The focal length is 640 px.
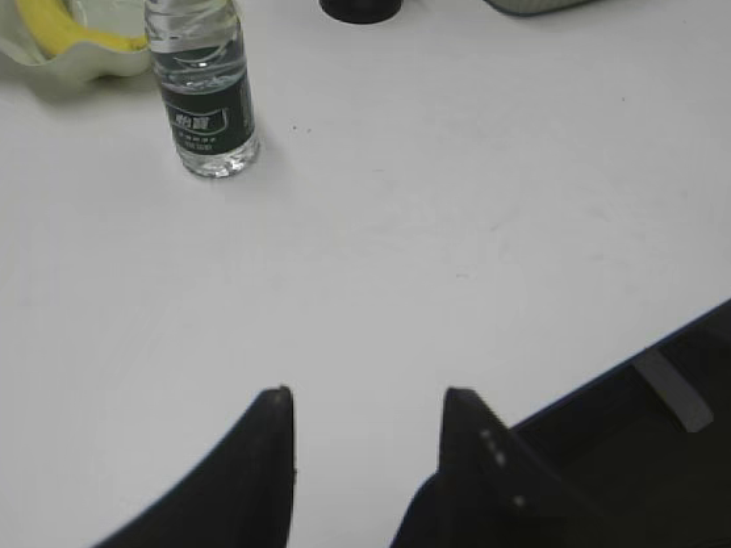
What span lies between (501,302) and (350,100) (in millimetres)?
212

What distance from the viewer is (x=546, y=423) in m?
0.394

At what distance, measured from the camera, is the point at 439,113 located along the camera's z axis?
1.665ft

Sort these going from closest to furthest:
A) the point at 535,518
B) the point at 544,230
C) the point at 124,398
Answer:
the point at 535,518
the point at 124,398
the point at 544,230

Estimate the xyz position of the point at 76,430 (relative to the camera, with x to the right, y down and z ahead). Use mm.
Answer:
(-156, 84, 350)

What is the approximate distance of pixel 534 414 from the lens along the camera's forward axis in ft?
1.204

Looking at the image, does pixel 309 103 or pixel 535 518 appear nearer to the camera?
pixel 535 518

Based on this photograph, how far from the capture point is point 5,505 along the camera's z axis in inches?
12.87

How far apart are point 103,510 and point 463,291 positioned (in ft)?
0.779

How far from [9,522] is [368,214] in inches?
10.70

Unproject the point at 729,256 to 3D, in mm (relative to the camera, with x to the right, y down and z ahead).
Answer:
(240, -11, 436)

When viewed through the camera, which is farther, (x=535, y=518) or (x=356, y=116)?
(x=356, y=116)

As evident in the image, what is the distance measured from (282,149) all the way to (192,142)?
7.4cm

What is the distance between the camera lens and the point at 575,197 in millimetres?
461

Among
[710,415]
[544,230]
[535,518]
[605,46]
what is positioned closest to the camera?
[535,518]

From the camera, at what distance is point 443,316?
0.401m

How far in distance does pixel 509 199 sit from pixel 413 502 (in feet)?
0.734

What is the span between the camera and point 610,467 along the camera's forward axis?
1091 millimetres

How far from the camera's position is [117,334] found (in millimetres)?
385

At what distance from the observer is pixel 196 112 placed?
15.92 inches

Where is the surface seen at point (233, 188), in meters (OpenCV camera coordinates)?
(-0.094, -0.061, 0.455)

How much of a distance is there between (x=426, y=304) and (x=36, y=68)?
0.335m

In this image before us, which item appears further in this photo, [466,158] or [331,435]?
[466,158]
